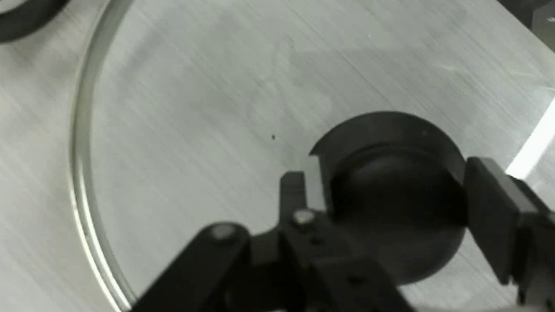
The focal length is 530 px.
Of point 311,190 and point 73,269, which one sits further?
point 73,269

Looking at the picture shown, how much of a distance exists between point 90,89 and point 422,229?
0.506ft

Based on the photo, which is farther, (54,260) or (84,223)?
(54,260)

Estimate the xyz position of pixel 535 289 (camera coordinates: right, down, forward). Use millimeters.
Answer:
(56, 29, 114)

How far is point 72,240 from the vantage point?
1.136 feet

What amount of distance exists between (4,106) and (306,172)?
0.269m

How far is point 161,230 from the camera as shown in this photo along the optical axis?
13.07 inches

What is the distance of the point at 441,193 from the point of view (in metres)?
0.156

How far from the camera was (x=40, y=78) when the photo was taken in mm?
343

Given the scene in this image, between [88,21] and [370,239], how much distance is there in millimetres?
252

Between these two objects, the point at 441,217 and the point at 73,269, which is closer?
the point at 441,217

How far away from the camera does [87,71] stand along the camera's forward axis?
229 mm

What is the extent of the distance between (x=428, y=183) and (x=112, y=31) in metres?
0.151

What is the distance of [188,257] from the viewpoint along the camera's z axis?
112 mm

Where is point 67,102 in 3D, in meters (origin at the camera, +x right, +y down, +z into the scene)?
(-0.134, -0.034, 0.340)

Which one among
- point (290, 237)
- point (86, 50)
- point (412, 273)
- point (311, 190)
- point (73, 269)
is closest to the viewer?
point (290, 237)

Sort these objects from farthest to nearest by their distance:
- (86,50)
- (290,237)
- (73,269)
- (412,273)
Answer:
(73,269)
(86,50)
(412,273)
(290,237)

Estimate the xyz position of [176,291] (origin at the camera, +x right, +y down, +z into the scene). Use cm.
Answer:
(-1.9, 2.5, 10.1)

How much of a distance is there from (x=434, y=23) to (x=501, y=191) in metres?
0.180

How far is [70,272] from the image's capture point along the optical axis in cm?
34.8

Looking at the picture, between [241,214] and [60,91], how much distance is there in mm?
141

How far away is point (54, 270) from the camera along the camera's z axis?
1.147 feet

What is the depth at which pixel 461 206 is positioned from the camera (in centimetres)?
15.8
